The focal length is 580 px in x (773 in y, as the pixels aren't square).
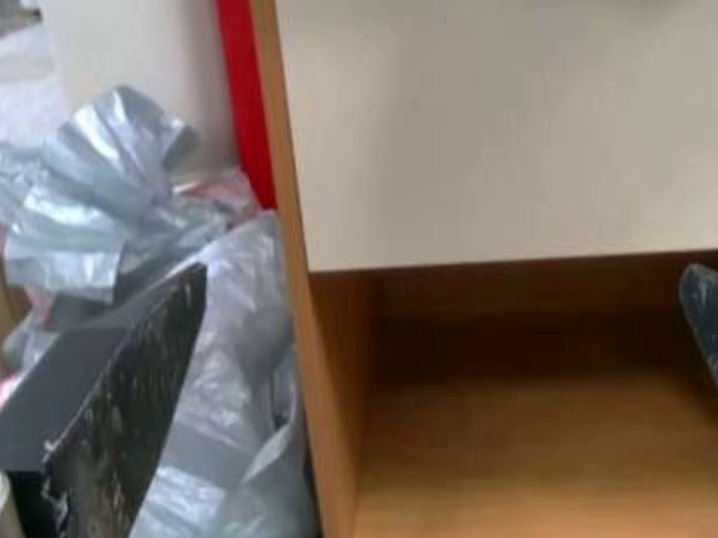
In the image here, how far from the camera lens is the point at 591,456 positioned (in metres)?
0.49

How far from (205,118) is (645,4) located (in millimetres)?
760

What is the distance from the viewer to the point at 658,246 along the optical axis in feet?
1.00

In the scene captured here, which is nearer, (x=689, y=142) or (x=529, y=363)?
(x=689, y=142)

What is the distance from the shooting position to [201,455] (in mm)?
422

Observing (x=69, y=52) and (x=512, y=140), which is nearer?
(x=512, y=140)

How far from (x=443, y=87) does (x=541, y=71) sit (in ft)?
0.16

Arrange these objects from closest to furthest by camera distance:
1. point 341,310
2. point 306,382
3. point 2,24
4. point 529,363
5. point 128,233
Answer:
point 306,382 < point 341,310 < point 529,363 < point 128,233 < point 2,24

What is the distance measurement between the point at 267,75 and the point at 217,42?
0.64 metres

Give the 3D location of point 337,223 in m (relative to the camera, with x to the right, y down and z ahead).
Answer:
(-0.011, -0.019, 0.325)

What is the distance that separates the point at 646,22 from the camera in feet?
0.87

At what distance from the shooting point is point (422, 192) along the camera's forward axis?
31.2 cm

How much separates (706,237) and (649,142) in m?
0.06

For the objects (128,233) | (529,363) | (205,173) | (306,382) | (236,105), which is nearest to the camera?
(306,382)

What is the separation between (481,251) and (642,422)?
11.45 inches

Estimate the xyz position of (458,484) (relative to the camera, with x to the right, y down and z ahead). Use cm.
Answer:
(8.5, 13.7, 48.5)

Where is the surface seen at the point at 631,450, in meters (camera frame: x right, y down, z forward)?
(0.238, 0.119, 0.488)

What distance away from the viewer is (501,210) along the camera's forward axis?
0.31 metres

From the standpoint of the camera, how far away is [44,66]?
2453 millimetres

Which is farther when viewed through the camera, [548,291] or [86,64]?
[86,64]

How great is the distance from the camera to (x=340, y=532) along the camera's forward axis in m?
0.41

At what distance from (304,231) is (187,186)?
61.2 cm

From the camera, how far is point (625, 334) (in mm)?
600
